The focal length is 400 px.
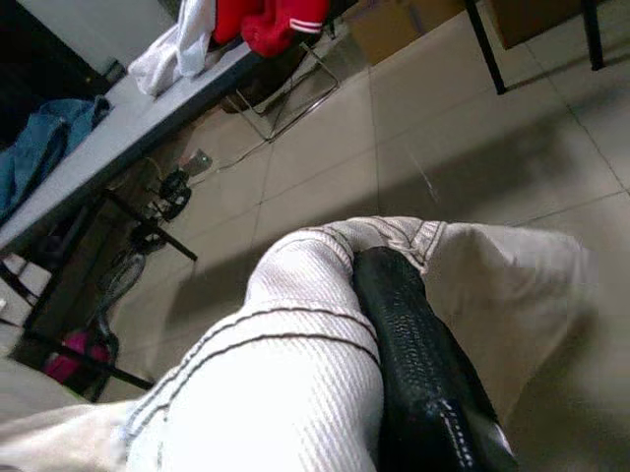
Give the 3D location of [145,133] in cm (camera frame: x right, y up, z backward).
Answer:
(-22.8, 14.0, -53.0)

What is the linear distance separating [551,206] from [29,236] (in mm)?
1117

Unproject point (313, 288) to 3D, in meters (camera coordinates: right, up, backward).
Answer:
(0.000, -0.010, -0.070)

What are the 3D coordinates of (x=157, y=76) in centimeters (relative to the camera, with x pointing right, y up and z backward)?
(-23.3, 23.9, -58.2)

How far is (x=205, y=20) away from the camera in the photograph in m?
0.451

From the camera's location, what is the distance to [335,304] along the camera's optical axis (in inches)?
2.61

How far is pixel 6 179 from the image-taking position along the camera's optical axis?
2.982 feet

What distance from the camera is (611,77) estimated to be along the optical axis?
3.190ft

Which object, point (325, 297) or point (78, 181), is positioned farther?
point (78, 181)

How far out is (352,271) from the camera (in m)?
0.082

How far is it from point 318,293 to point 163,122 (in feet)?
1.671

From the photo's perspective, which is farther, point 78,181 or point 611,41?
point 611,41

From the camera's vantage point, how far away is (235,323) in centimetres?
6.6

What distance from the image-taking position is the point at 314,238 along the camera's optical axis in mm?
88

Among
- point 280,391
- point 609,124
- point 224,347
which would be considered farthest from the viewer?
point 609,124

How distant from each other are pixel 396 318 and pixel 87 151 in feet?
2.777

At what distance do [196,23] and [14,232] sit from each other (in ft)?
2.041

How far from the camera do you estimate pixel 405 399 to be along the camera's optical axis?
2.18 inches

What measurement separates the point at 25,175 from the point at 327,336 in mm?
1060

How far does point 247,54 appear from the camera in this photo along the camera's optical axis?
1.402 ft

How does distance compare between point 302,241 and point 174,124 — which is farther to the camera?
point 174,124

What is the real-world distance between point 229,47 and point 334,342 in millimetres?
500

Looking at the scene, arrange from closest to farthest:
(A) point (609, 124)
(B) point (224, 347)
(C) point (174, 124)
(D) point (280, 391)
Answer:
(D) point (280, 391)
(B) point (224, 347)
(C) point (174, 124)
(A) point (609, 124)
